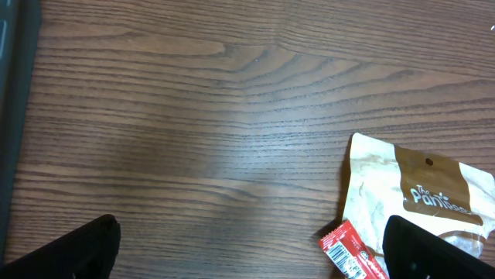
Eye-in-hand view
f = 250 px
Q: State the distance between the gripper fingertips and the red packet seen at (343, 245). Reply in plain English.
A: The fingertips are 15.2 cm from the red packet seen at (343, 245).
